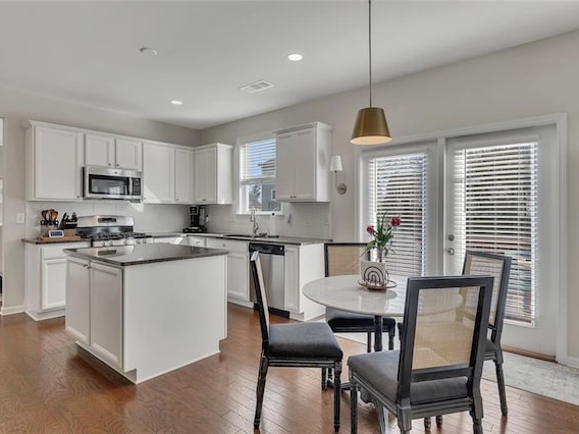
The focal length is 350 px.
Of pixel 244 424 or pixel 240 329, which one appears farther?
pixel 240 329

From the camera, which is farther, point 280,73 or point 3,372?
point 280,73

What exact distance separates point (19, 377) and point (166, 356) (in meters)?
1.08

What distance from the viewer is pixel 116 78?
3982 mm

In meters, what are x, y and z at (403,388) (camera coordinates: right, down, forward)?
(0.48, 0.72, 1.47)

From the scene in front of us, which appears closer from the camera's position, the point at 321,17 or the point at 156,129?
the point at 321,17

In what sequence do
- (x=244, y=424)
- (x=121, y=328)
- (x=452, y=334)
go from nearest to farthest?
(x=452, y=334) < (x=244, y=424) < (x=121, y=328)

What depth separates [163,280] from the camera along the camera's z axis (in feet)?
8.93

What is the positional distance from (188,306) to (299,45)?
2455 mm

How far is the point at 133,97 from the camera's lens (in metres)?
4.63

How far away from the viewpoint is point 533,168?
3.03 m

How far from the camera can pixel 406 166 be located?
383 cm

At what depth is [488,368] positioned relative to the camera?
2796mm

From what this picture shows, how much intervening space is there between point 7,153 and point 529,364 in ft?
19.5

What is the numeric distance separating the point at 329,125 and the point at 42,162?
140 inches

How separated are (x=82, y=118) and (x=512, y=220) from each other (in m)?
5.41

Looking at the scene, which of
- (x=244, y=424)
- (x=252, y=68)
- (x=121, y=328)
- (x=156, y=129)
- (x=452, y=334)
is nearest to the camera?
(x=452, y=334)

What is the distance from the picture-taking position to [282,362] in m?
2.03

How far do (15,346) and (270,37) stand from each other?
11.9 ft

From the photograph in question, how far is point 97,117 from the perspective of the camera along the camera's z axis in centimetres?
509

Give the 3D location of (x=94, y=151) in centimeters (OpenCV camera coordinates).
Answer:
(-264, -89, 479)

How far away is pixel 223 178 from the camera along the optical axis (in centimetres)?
570

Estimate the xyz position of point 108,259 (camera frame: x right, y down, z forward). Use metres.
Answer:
(-1.34, 0.31, 2.62)
